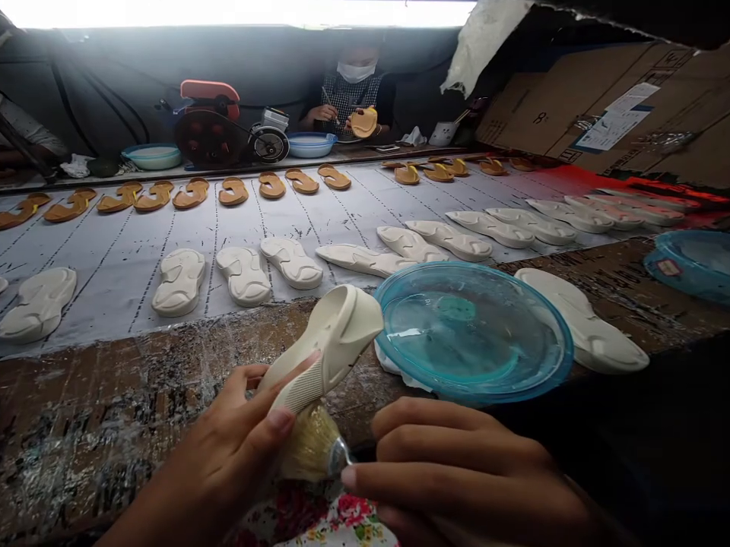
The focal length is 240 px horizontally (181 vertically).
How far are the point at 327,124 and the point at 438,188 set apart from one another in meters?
0.78

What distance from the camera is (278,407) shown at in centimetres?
13.0

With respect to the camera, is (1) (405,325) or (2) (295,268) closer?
(1) (405,325)

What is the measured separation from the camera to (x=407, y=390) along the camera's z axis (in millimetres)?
341

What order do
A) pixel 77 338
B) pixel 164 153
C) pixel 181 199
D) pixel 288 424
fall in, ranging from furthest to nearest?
1. pixel 164 153
2. pixel 181 199
3. pixel 77 338
4. pixel 288 424

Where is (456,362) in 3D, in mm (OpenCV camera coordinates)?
(117, 161, 379)

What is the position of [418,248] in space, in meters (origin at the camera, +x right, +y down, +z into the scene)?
(0.113, -0.077, 0.609)

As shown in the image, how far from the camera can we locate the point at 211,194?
715mm

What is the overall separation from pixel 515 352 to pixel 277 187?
860mm

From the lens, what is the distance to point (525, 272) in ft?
1.93

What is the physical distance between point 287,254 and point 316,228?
7.28 inches

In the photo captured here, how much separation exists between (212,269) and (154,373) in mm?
283

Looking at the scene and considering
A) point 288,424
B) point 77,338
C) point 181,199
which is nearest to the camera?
point 288,424

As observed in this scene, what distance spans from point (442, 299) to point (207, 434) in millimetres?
391

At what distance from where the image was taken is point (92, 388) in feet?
0.77

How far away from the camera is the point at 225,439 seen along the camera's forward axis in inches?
4.83

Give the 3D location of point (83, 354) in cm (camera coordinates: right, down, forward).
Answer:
(-40.8, 16.0, 26.1)

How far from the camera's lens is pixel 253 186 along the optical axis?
0.80 metres

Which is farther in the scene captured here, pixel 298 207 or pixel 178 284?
pixel 298 207

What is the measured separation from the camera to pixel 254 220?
2.116 feet

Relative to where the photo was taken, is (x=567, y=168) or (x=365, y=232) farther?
(x=567, y=168)

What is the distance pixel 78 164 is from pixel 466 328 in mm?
1328

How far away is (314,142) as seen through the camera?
1.06m
